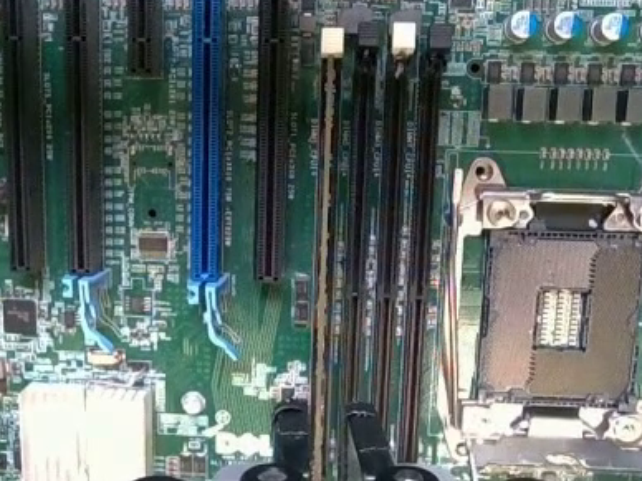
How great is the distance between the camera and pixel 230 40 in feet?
0.671

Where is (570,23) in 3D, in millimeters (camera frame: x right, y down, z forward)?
(73, -64, 196)

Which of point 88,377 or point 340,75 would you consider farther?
point 88,377

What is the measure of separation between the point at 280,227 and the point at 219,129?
0.037m

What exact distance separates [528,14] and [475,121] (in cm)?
3.5

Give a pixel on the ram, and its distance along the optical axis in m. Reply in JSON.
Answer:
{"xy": [326, 243], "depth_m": 0.210}

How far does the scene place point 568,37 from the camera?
197 mm

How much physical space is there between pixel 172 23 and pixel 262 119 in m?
0.043

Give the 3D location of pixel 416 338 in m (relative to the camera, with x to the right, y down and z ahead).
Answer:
(0.031, 0.032, 0.217)

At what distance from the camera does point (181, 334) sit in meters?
0.220

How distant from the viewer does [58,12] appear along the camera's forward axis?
20.3 cm

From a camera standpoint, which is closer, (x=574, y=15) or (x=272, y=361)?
(x=574, y=15)

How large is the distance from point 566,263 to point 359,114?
0.267 feet

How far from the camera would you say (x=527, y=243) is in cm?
21.3

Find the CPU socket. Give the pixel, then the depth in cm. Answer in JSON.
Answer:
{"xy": [566, 309], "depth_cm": 21.8}

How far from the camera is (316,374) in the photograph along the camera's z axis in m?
0.219

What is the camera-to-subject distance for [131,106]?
0.681ft

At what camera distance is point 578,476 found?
0.227 m
